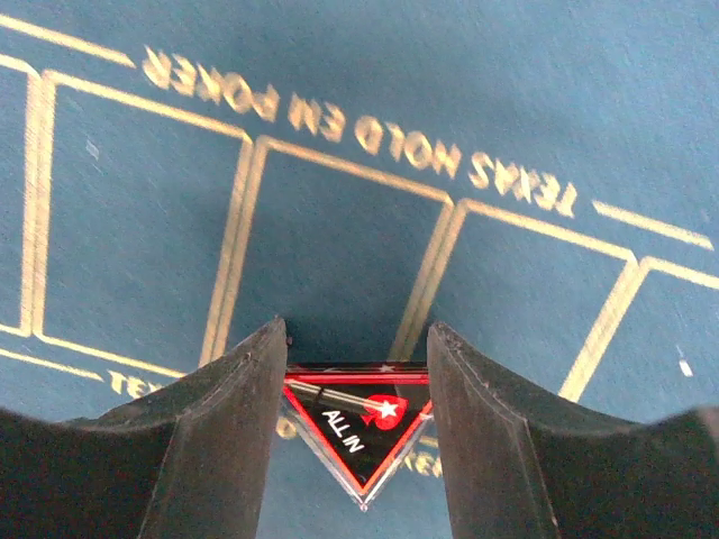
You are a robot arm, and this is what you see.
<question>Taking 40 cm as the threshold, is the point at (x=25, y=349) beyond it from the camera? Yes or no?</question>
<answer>no</answer>
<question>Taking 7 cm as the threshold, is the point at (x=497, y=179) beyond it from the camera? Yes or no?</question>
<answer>yes</answer>
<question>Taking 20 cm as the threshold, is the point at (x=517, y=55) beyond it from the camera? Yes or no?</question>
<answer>no</answer>
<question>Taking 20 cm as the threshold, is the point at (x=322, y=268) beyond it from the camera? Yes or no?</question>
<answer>no</answer>
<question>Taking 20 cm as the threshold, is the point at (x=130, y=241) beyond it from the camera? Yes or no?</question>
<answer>no</answer>
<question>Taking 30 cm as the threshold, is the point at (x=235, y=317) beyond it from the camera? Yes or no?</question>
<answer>no</answer>
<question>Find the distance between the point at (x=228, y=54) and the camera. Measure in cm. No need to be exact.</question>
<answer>12 cm</answer>
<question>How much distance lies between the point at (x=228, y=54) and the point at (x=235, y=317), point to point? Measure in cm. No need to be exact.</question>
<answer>8 cm</answer>
